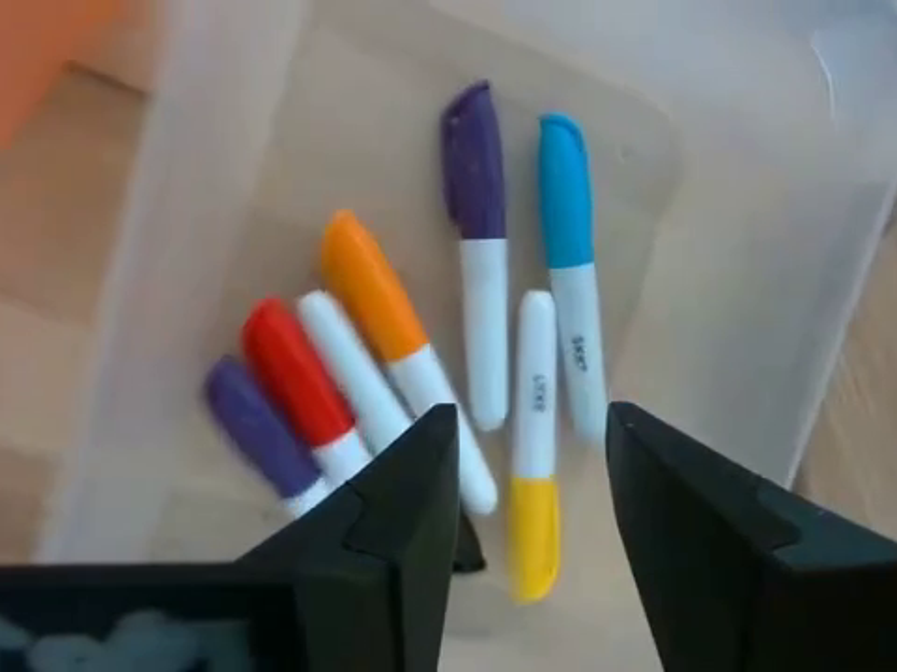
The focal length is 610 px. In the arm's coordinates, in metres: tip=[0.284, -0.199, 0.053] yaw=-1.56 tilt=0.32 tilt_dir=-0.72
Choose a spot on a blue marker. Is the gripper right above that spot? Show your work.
Blue marker: pixel (567, 193)
Spot straight below the gripper: (486, 382)
Offset right in the picture ~ 0.022 m
Offset up in the picture ~ 0.049 m
Picture right, in the arm's axes = (cos(yaw), sin(yaw)) = (cos(-1.56), sin(-1.56)) = (0.011, -1.000)
Picture up, in the arm's axes = (-sin(yaw), cos(yaw)) = (1.000, 0.011)
Move = offset right * picture right + offset up * picture up = 0.022 * (0.011, -1.000) + 0.049 * (1.000, 0.011) = (0.049, -0.021) m
Goal = tip + move = (0.284, -0.199) + (0.049, -0.021) = (0.333, -0.220) m
Distance to move = sqrt(0.049**2 + (-0.021)**2) = 0.053 m
Lined up (within 0.02 m)? 0.053 >= 0.02, so no
